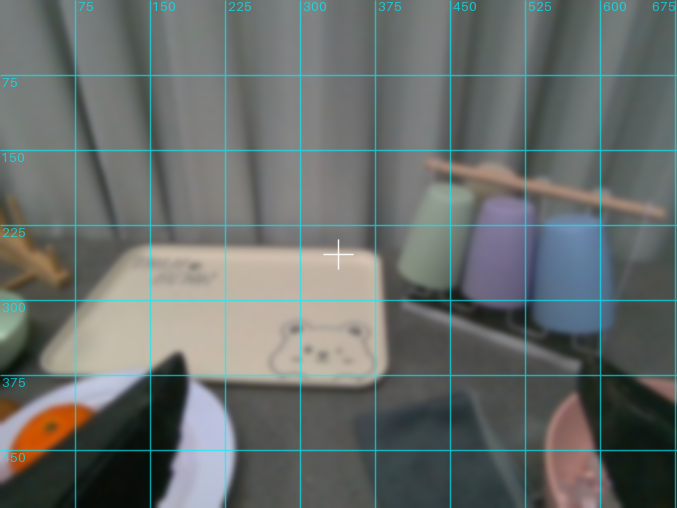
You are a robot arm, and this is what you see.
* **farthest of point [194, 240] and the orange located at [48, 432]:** point [194, 240]
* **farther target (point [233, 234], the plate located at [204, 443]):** point [233, 234]
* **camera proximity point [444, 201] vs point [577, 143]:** point [444, 201]
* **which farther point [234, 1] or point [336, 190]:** point [336, 190]
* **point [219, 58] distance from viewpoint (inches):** 23.7
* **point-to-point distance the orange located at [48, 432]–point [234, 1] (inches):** 20.0
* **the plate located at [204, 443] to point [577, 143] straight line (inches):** 23.8
